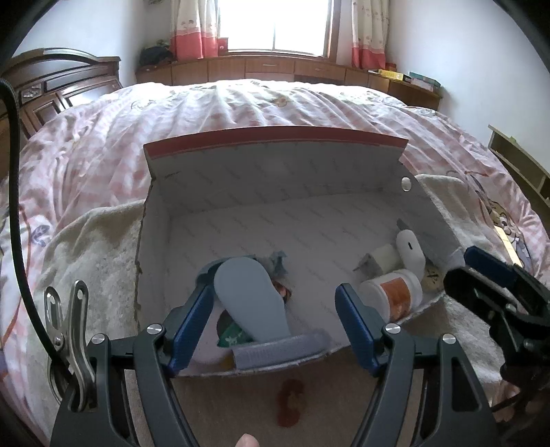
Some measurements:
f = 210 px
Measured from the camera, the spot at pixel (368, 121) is 0.38 m away.
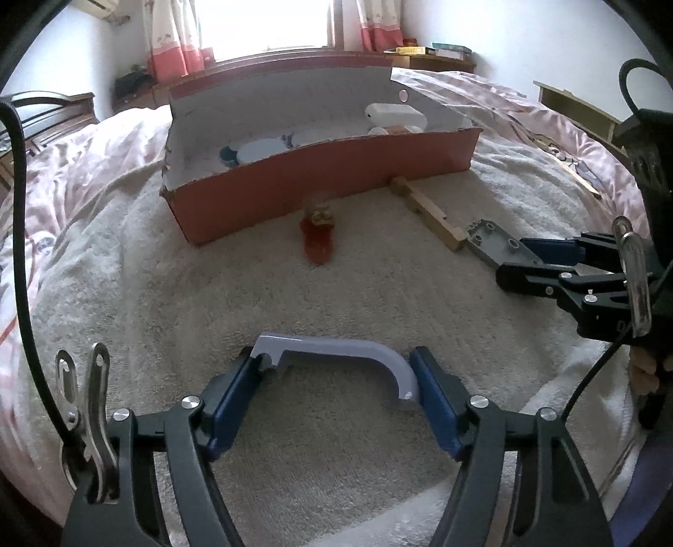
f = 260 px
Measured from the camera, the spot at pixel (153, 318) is 0.12 m away.
